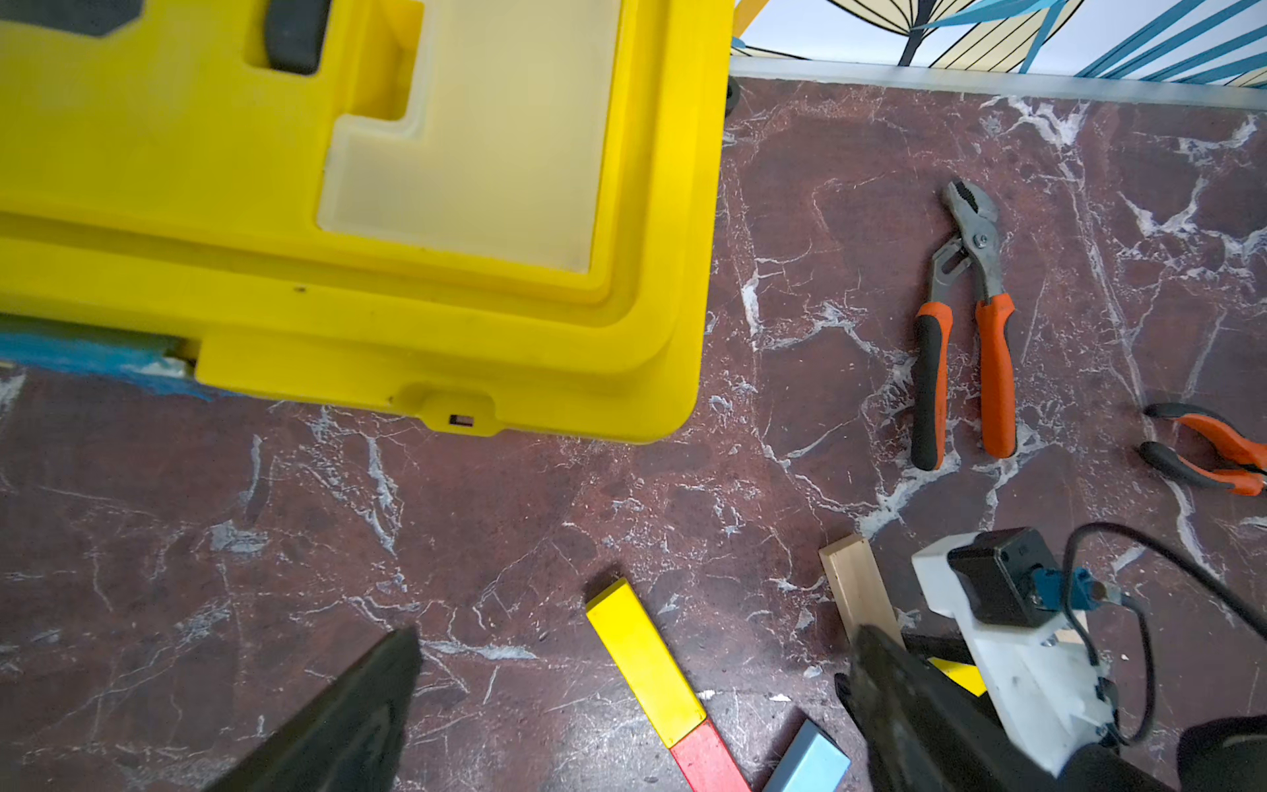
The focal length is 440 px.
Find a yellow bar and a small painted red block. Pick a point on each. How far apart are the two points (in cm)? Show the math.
Yellow bar: at (617, 617), depth ≈ 26.8 cm
Small painted red block: at (701, 754), depth ≈ 26.6 cm
Offset across the image ≈ 9.2 cm
Depth offset = 26.8 − 26.6 = 0.2 cm
Total distance = √(offset across the image² + depth offset²) = √(9.2² + 0.2²) = 9.2 cm
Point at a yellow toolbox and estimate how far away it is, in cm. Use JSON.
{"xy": [416, 229], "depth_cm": 11.2}
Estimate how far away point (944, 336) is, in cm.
30.8
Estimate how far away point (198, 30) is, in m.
0.110
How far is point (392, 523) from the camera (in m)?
0.271
